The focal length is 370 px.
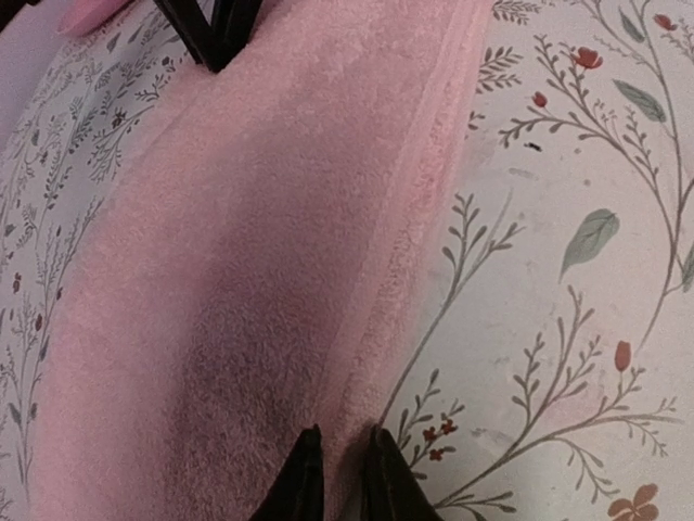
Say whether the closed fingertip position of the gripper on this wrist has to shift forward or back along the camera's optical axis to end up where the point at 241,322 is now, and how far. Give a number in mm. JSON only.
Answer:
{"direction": "forward", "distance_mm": 22}

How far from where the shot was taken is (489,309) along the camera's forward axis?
0.317ft

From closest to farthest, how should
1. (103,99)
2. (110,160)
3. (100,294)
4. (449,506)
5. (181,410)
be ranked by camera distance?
(449,506) < (181,410) < (100,294) < (110,160) < (103,99)

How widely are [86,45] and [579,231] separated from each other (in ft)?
1.466

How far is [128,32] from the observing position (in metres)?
0.242

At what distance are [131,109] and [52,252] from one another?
103 millimetres

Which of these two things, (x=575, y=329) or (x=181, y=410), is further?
(x=181, y=410)

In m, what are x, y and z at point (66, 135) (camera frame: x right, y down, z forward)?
(-0.217, -0.094, 0.223)

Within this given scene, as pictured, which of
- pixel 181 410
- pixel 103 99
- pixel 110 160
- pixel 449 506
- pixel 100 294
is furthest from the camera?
pixel 103 99

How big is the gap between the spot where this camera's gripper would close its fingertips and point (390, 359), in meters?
0.027

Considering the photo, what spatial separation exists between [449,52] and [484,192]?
0.058 meters

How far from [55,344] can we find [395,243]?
6.78 inches

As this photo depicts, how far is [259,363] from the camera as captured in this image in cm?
11.0

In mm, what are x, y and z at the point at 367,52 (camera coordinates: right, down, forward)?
(9, -78, 128)

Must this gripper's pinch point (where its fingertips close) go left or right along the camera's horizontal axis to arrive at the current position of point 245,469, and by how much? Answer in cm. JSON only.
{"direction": "left", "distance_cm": 3.2}

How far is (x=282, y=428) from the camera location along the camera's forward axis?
0.335ft

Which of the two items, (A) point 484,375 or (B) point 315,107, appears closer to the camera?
(A) point 484,375

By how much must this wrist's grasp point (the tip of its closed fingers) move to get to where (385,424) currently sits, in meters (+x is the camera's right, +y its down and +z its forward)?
(0.011, -0.004, 0.003)

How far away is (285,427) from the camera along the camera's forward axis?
10.2cm

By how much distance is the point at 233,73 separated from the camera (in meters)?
0.150

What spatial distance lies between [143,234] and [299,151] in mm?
76

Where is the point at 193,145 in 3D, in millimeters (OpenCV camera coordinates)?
(-64, -47, 144)

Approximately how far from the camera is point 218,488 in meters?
0.102

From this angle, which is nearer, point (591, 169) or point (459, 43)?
point (591, 169)

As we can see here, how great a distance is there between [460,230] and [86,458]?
18.0 cm

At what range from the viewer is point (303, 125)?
0.420ft

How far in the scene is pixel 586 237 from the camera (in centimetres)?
9.2
